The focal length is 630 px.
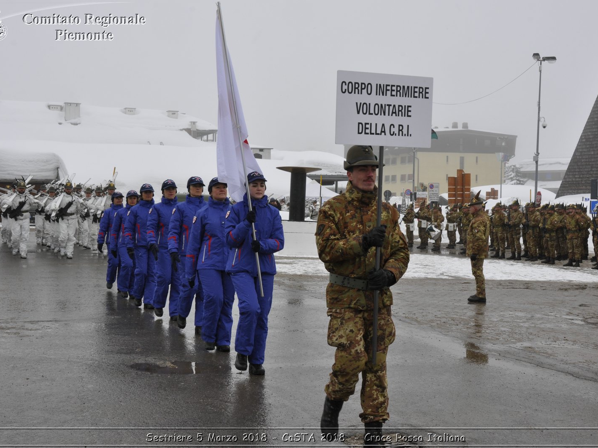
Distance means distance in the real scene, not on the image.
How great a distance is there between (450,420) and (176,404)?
221 centimetres

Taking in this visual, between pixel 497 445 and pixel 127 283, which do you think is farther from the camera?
pixel 127 283

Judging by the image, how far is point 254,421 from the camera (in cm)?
484

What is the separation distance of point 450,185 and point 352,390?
3408 centimetres

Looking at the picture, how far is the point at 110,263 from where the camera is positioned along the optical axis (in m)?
12.5

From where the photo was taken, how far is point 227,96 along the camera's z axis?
7.15 meters

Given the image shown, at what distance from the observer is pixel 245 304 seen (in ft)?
20.7

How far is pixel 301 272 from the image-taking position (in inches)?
667

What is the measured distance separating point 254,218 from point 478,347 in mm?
3488

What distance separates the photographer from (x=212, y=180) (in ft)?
25.6

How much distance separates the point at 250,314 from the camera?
6.29m

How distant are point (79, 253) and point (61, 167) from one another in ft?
81.6

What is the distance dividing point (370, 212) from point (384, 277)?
0.59 metres

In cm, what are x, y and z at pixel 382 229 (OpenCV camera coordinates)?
(57, 4, 427)

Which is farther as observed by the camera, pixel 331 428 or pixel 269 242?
pixel 269 242

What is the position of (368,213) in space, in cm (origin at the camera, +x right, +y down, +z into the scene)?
(52, -8, 467)

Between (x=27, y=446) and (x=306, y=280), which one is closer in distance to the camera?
(x=27, y=446)

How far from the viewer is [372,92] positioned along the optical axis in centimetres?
475

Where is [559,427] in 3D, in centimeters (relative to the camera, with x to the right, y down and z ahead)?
(204, 159, 491)

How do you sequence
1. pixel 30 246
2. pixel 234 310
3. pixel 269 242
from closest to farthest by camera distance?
pixel 269 242 < pixel 234 310 < pixel 30 246

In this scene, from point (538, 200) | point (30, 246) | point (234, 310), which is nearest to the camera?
point (234, 310)

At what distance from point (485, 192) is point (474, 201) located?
5250 centimetres

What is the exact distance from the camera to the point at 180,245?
29.8 ft
